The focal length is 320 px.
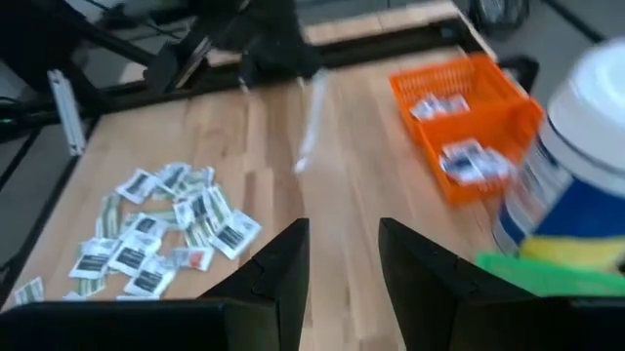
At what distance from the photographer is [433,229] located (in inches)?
14.89

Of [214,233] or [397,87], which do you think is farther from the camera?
[397,87]

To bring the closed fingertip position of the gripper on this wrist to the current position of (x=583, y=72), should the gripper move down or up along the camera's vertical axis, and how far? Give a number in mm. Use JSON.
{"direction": "up", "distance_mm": 86}

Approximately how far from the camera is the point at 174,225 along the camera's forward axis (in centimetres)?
43.8

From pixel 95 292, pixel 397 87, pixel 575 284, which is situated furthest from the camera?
pixel 397 87

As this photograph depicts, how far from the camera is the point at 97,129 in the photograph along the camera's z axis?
0.613 meters

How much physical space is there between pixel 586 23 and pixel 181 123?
2.439m

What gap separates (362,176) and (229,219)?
0.635 ft

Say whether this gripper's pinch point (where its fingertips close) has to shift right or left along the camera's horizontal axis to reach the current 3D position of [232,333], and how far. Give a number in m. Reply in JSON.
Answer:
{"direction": "left", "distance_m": 0.020}

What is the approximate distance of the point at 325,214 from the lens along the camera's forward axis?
0.414 m

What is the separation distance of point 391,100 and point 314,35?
0.282 metres

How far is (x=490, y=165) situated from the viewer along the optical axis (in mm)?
410

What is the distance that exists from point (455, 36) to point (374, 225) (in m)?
0.416

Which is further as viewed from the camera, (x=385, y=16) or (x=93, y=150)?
(x=385, y=16)

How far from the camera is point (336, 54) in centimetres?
61.9

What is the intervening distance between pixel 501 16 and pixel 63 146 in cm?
216.1

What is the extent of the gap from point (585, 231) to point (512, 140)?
0.220 meters

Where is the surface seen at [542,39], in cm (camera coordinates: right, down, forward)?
(134.9, -81.3, 187.9)

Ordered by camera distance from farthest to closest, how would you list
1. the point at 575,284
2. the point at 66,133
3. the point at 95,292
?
1. the point at 66,133
2. the point at 95,292
3. the point at 575,284

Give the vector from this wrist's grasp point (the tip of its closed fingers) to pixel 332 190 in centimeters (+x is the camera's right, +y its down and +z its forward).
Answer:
(0.9, 0.4, 32.8)

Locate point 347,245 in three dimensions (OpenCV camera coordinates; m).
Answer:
(0.035, 0.086, 0.384)

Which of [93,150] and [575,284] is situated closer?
[575,284]

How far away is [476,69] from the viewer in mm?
486

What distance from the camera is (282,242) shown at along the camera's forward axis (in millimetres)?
84

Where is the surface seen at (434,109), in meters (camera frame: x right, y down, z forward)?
(0.179, -0.100, 0.488)

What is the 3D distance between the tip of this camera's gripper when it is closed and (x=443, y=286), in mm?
49

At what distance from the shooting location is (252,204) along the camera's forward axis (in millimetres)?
444
